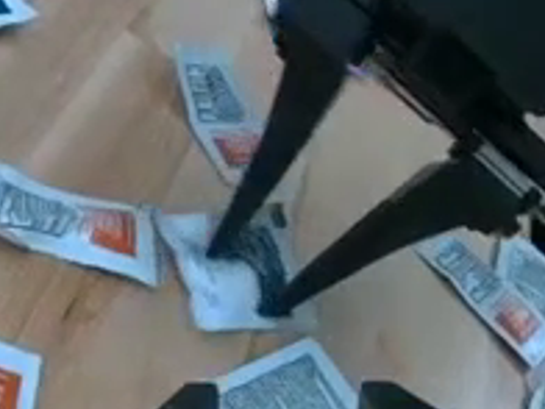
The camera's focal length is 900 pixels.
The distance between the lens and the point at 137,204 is 29.2 cm.
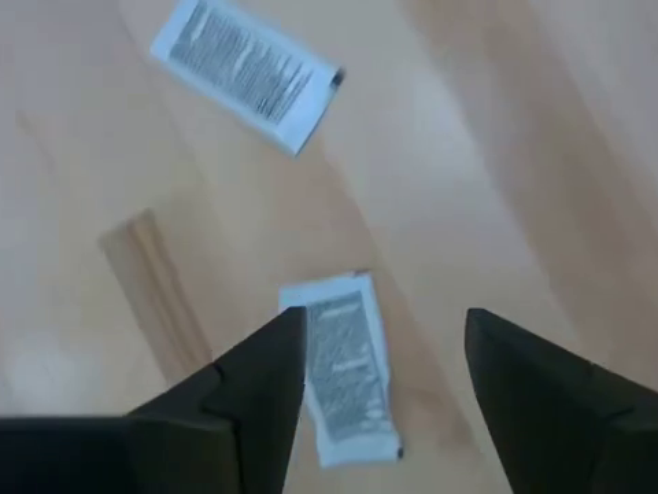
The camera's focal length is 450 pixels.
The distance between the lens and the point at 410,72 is 14.7 cm.
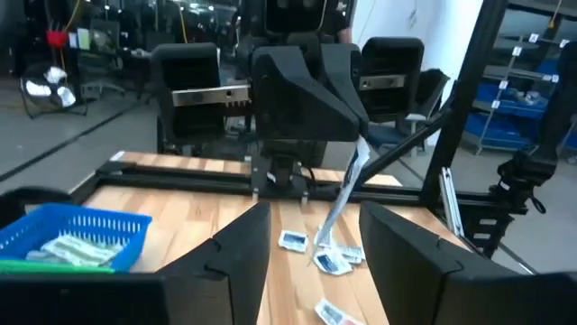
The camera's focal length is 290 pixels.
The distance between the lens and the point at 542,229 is 244.3 cm.
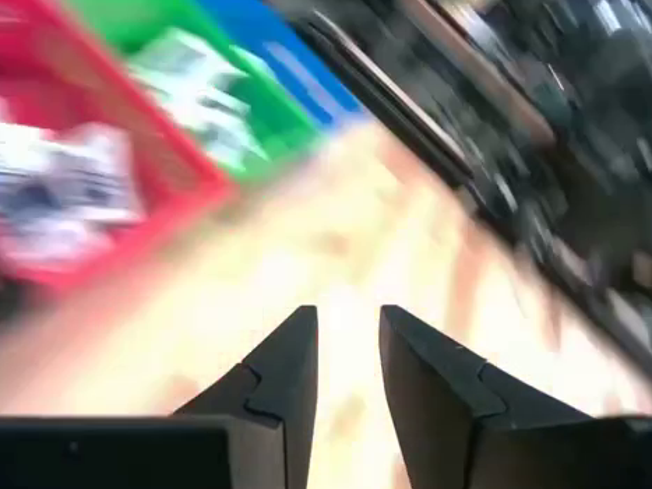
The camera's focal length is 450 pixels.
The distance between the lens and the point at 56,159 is 19.7 cm.
